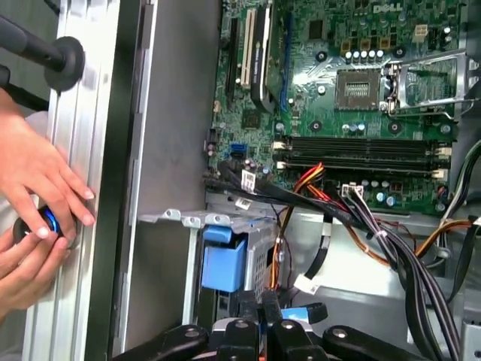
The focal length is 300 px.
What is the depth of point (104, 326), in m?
0.196
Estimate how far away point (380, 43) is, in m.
0.290
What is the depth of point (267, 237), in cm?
24.4
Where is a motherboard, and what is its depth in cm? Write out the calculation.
Location: (306, 83)
Opposite edges: (215, 96), (455, 108)
Span in pixels = √((455 - 215)² + (108 - 96)²) = 240 px
True span ≈ 23.8 cm
Distance = focal length × true span / span in pixels = 300 × 23.8 / 240 = 29.8 cm
